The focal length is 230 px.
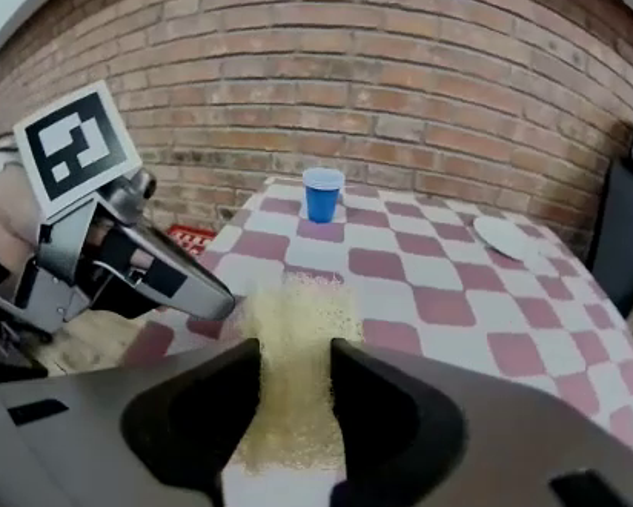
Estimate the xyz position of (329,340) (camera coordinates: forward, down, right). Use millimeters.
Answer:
(115, 43, 7)

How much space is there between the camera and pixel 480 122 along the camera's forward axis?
0.450 meters

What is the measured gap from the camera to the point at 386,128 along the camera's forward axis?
0.496 meters

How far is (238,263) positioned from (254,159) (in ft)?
1.239

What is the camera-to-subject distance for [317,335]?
0.113 metres

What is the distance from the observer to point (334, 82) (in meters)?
0.446

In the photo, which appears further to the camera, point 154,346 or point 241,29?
point 241,29

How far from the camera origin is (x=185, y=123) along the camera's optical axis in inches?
21.15

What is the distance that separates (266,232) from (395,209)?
0.292 m

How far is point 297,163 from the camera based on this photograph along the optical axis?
0.578m

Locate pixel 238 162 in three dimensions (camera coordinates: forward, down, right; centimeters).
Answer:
(59.4, -25.4, -21.6)

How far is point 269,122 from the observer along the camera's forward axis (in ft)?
1.700

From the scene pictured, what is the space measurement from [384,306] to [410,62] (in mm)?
507

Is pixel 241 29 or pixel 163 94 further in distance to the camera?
pixel 163 94

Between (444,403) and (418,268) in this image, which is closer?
(444,403)

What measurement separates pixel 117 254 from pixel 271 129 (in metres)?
0.519

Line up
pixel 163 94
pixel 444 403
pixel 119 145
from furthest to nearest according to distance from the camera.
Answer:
pixel 163 94 → pixel 119 145 → pixel 444 403

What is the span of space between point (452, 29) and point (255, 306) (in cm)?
64.3

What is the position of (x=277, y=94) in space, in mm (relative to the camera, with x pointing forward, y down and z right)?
(475, -379, -89)

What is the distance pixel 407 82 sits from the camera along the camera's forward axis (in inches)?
16.73

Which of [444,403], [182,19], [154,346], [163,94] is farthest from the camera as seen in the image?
[163,94]

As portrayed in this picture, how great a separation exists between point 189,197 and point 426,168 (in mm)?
718

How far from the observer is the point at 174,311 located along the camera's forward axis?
252 mm
